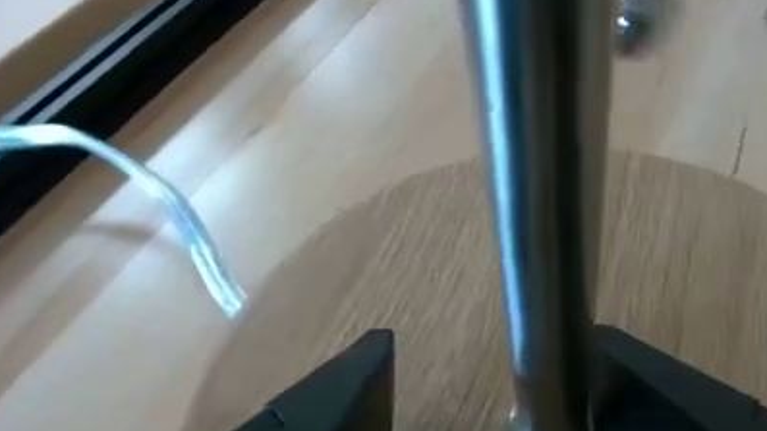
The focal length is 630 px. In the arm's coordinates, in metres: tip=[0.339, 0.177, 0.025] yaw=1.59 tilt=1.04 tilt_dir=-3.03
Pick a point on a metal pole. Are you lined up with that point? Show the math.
Metal pole: pixel (526, 167)
Spot straight below the gripper: (503, 374)
Gap right in the picture ≈ 0.008 m
Gap up in the picture ≈ -0.009 m, after correcting for the viewing angle (in raw pixels, the point is above the landing spot)
Picture right, in the arm's axes = (cos(yaw), sin(yaw)) = (cos(1.59), sin(1.59)) = (-0.019, 1.000)
Picture up, in the arm's axes = (-sin(yaw), cos(yaw)) = (-1.000, -0.019)
Move = gap right × picture right + gap up × picture up = 0.008 × (-0.019, 1.000) + (-0.009) × (-1.000, -0.019) = (0.009, 0.008) m
New position = tip + move = (0.339, 0.177) + (0.009, 0.008) = (0.348, 0.185) m
Length of the move = √(0.009² + 0.008²) = 0.012 m
Lined up (within 0.02 m)? 0.012 < 0.02, so yes
